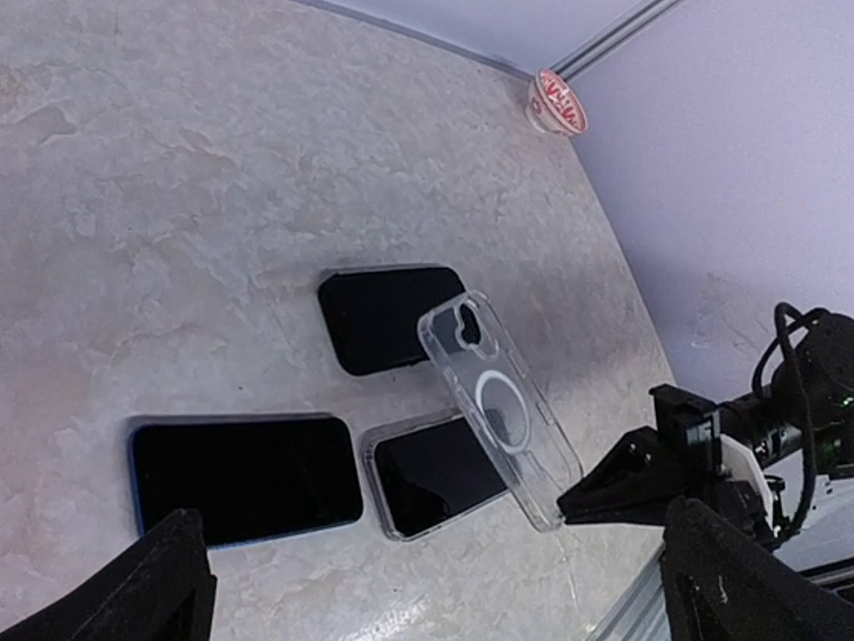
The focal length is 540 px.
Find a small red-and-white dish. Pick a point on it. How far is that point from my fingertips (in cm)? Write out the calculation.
Where the fingertips would meet: pixel (435, 541), depth ≈ 9.4 cm
Small red-and-white dish: pixel (558, 102), depth ≈ 79.4 cm
Ahead = object depth - fingertip depth = 79.4 - 9.4 = 70.0 cm
Right of the fingertips ≈ 19.8 cm
Down from the fingertips ≈ -31.4 cm
Distance = √(ahead² + right² + down²) = √(70.0² + 19.8² + (-31.4)²) = 79.2 cm
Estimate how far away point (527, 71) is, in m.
0.920
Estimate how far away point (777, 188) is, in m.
0.718
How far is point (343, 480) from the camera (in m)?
0.329
